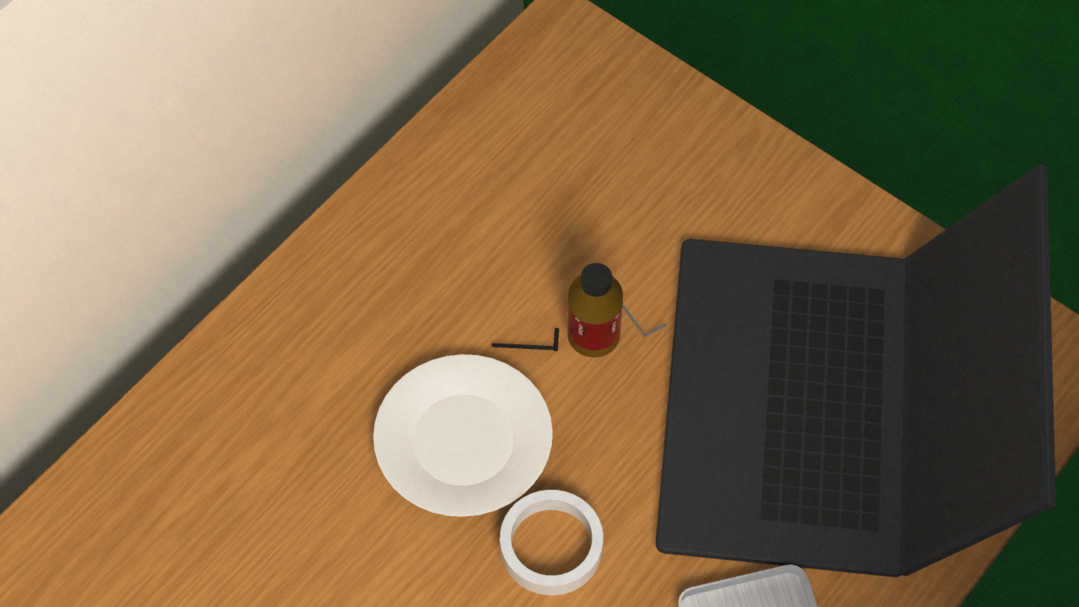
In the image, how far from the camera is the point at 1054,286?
2.90 m

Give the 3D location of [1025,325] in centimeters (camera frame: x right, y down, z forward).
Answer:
(43.6, 2.0, 167.2)

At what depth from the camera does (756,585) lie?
173.7cm

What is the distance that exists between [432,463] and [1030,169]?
1544 mm

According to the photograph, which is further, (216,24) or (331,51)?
(331,51)

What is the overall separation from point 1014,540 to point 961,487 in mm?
1062

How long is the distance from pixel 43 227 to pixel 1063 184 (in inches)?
72.70

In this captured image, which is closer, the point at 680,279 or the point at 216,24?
the point at 216,24

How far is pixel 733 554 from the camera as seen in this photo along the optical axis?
5.718 feet

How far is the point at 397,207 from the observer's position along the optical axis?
6.386 ft

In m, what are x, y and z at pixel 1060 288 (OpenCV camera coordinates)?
(0.809, -0.023, 2.893)

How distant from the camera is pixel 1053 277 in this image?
290.2 centimetres

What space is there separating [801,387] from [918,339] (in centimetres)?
12.5

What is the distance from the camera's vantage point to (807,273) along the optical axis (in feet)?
6.21

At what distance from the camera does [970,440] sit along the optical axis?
1694 millimetres

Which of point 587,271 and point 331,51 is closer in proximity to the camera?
point 587,271

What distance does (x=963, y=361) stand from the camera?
174.4 cm
